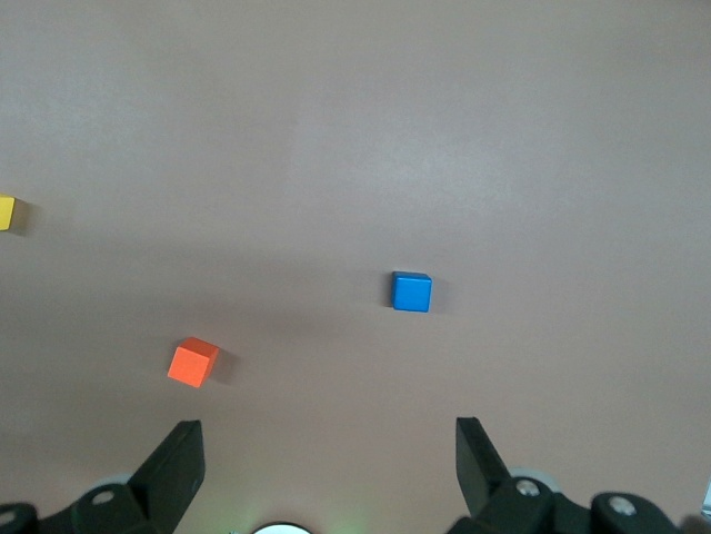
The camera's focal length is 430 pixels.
**Question:** How much jaw opening does the blue block require? Write numbers in words.
**Answer:** Six centimetres

**Question:** What distance separates the orange cube from the camera? Write numbers in words.
**Answer:** Sixty-two centimetres

**Question:** Range to the blue block? Write numbers in words.
**Answer:** Sixty-one centimetres

